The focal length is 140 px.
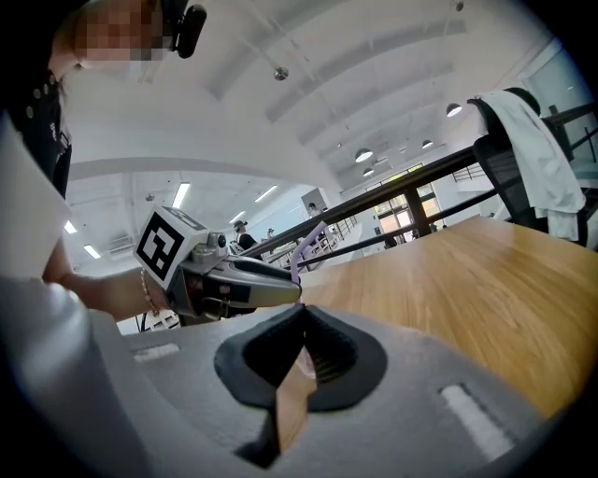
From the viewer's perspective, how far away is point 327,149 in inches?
185.12

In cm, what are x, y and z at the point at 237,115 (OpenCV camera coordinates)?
(-118.7, -226.7, 204.5)

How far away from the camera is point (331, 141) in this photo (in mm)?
4306

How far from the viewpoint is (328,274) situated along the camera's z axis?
59.3 cm

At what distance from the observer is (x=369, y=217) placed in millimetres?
6450

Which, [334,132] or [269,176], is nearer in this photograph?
[269,176]

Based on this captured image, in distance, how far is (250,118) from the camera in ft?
7.696

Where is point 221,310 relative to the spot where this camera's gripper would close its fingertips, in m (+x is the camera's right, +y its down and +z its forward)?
(-0.083, 0.032, 0.032)

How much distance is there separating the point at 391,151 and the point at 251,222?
668.1 cm

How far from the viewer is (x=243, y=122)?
2128 millimetres

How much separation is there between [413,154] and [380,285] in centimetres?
739.0

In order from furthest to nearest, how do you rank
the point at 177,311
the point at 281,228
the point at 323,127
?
the point at 281,228 → the point at 323,127 → the point at 177,311

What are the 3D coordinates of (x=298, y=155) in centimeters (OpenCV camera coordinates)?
(-7.1, -226.0, 365.6)

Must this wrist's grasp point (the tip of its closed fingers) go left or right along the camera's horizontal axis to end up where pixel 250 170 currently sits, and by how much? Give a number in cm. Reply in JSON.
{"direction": "left", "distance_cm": 79.4}

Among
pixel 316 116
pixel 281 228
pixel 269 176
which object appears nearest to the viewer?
pixel 269 176

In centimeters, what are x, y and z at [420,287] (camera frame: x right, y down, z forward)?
(26.8, 11.5, 25.1)

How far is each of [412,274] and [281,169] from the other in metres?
2.892

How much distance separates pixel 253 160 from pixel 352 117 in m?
3.588

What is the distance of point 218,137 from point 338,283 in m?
2.344

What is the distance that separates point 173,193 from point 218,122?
3.191 meters

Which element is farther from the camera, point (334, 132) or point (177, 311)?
point (334, 132)

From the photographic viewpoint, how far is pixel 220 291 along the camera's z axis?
0.132 meters

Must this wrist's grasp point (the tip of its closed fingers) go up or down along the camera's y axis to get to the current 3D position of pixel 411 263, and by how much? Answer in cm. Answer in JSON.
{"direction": "down", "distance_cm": 3.0}

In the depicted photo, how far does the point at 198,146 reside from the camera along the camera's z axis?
1.347 m

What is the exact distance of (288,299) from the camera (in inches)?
6.00

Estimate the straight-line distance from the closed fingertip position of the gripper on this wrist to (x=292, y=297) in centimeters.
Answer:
5.0
